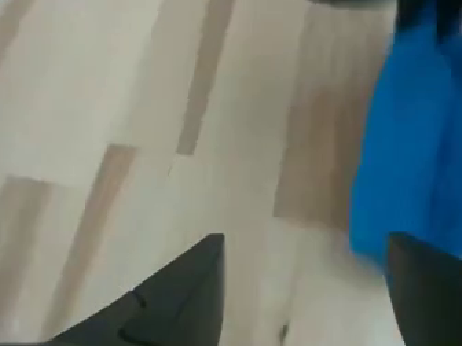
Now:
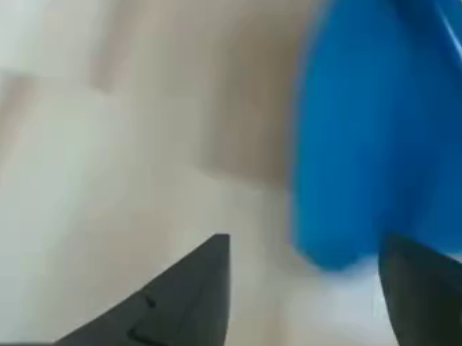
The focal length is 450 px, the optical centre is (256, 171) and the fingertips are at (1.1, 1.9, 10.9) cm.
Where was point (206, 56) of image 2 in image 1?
[273, 123]
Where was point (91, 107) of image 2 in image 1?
[183, 170]
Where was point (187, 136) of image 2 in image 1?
[262, 188]
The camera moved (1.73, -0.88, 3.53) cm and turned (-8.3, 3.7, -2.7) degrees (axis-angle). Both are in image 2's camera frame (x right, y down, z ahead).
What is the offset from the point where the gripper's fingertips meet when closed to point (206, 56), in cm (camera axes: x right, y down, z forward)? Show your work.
Match in image 1: (273, 123)
Lens distortion: small
Corrected for the turn = (273, 123) rotated by (8.3, -3.7, 2.7) degrees = (248, 56)
Parallax in x = 248 − 206 = 42 px
Pixels from centre = 248 − 256 = -8 px
Depth = (focal length × move right − pixels from centre × move ahead) ÷ parallax = (450 × 1.73 − (-8) × 3.53) ÷ 42 = (778.5 − (-28.24)) ÷ 42 = 806.74 ÷ 42 = 19.2 cm
Right of the camera = (x − centre x) × depth ÷ focal length = (206 − 256) × 19.2 ÷ 450 = -2.1 cm
Down from the camera = (y − centre y) × depth ÷ focal length = (56 − 171) × 19.2 ÷ 450 = -4.9 cm
From the fingertips = (right, down, depth) − fingertips = (-2.1, -4.9, 19.2) − (1.1, 1.9, 10.9) = (-3.2, -6.8, 8.3) cm
Between the fingers? no
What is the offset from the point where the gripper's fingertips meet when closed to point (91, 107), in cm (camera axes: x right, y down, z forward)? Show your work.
Match in image 1: (183, 170)
Lens distortion: small
Corrected for the turn = (183, 170) rotated by (8.3, -3.7, 2.7) degrees = (153, 100)
Parallax in x = 153 − 91 = 62 px
Pixels from centre = 153 − 256 = -103 px
Depth = (focal length × move right − pixels from centre × move ahead) ÷ parallax = (450 × 1.73 − (-103) × 3.53) ÷ 62 = (778.5 − (-363.59)) ÷ 62 = 1142.09 ÷ 62 = 18.4 cm
Right of the camera = (x − centre x) × depth ÷ focal length = (91 − 256) × 18.4 ÷ 450 = -6.7 cm
Down from the camera = (y − centre y) × depth ÷ focal length = (107 − 171) × 18.4 ÷ 450 = -2.6 cm
From the fingertips = (right, down, depth) − fingertips = (-6.7, -2.6, 18.4) − (1.1, 1.9, 10.9) = (-7.8, -4.5, 7.5) cm
Between the fingers? no
